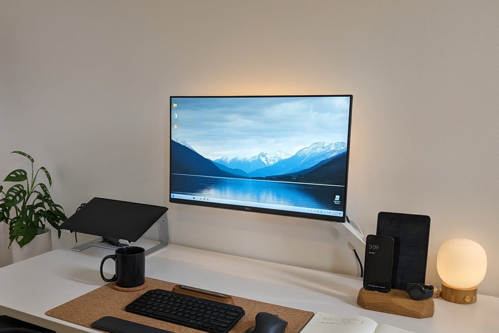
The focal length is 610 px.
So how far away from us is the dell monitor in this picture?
The dell monitor sits 169 cm from the camera.
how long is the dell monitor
The overall length of the dell monitor works out to 49 cm.
